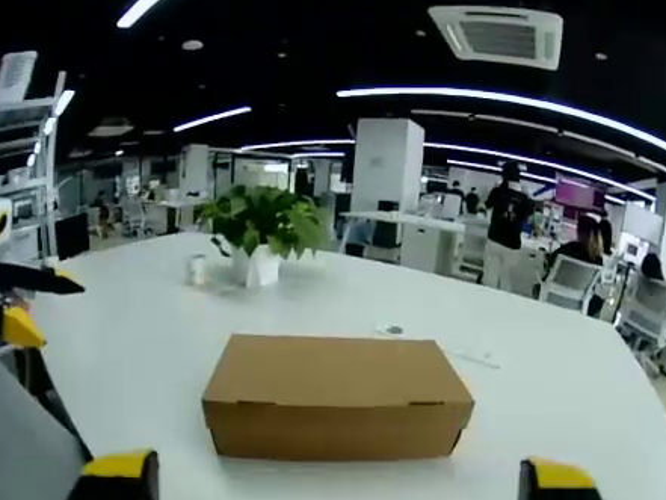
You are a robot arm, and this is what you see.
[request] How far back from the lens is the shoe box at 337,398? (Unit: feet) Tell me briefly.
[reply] Roughly 1.0 feet.
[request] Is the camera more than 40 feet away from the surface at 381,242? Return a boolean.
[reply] False
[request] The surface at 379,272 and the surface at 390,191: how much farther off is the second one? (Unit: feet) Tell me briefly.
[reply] 15.3 feet behind.
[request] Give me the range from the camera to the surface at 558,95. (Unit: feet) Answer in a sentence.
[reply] It's about 10.3 feet away.
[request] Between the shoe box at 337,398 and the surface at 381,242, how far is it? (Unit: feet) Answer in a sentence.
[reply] That's roughly 15.9 feet.
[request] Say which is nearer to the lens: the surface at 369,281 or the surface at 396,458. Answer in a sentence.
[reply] It looks like the surface at 396,458 is nearer.
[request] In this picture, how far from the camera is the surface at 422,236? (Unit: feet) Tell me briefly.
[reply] Close to 10.9 feet.
